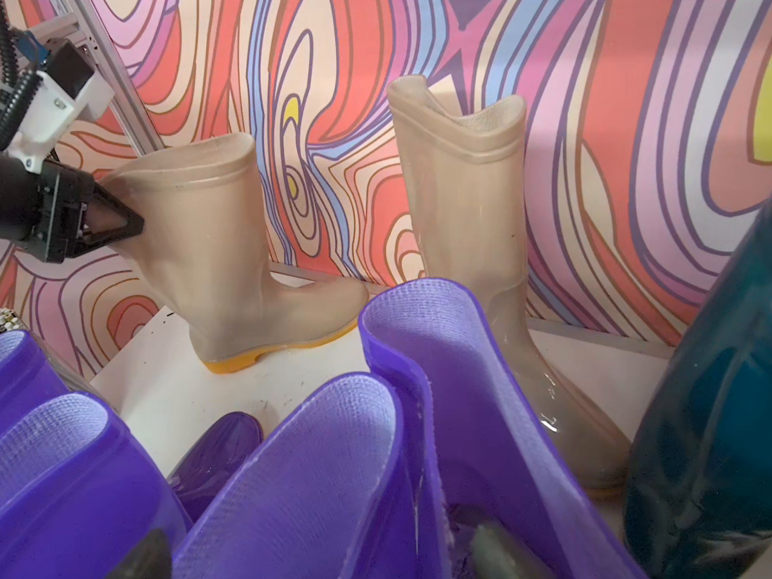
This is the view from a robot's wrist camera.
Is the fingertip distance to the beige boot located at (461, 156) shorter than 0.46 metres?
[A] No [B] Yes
B
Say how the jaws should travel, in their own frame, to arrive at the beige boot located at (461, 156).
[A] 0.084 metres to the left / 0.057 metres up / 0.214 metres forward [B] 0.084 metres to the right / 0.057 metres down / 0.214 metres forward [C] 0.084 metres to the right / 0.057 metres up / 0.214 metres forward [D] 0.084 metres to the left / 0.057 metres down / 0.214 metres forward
C
